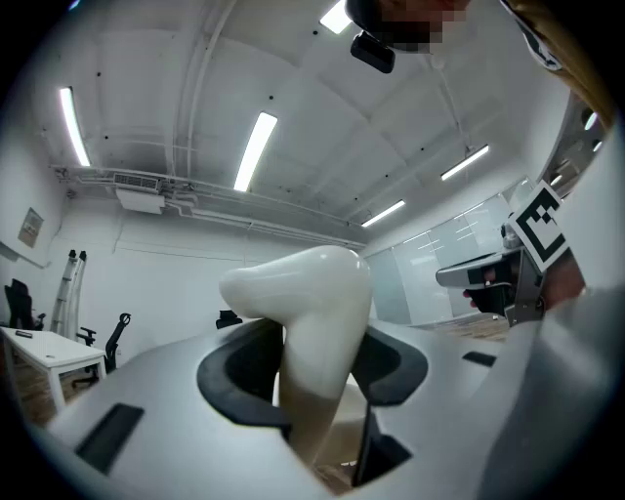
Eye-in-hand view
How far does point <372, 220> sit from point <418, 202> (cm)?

169.4 cm.

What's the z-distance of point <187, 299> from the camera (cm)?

193.0 cm.

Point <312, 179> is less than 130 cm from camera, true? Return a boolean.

False

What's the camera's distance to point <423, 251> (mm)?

3424 mm.

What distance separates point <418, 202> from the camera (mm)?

3632 mm.

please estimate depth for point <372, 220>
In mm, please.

3513 mm.

